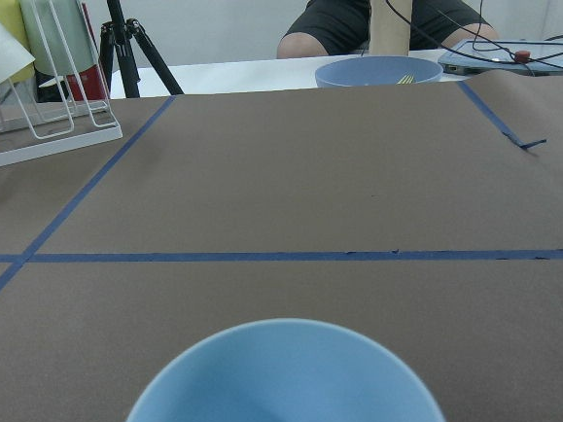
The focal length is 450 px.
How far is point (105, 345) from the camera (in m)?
0.254
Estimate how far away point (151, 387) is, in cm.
11.5
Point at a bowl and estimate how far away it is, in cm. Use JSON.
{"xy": [271, 393], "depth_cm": 14.1}
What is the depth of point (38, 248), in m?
0.346
